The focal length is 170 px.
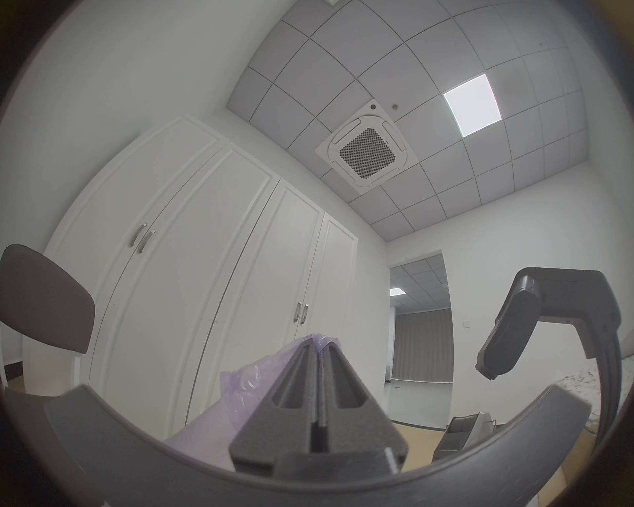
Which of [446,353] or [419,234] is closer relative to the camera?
[419,234]

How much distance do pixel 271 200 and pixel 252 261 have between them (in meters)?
0.386

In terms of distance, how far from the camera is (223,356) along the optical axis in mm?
566

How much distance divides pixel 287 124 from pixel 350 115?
2.418ft

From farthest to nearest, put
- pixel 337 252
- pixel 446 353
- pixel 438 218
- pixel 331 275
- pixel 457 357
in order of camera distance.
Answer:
pixel 446 353, pixel 438 218, pixel 457 357, pixel 337 252, pixel 331 275

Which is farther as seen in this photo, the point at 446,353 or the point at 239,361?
the point at 446,353

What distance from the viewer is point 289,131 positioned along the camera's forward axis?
178.0 centimetres

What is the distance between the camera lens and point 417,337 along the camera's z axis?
5846mm

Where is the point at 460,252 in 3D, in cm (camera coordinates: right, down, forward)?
(203.9, -2.5, 197.8)

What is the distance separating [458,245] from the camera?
2.052 meters

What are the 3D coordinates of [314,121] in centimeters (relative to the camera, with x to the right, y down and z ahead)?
(-2.4, -149.0, 162.4)

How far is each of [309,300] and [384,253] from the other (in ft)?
8.063

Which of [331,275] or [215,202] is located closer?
[215,202]

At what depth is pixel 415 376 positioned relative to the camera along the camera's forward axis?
200.71 inches

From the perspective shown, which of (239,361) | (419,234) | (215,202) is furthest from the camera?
(419,234)

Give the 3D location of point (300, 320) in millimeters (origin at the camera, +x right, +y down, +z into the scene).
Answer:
(-82, 345, 856)

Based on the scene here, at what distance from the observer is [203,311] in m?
0.574

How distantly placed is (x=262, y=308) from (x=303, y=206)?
0.695m

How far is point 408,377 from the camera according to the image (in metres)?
5.262

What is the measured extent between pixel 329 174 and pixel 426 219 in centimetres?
171.8

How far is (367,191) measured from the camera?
7.640 feet

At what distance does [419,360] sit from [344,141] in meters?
7.423

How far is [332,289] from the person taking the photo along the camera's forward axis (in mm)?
1068
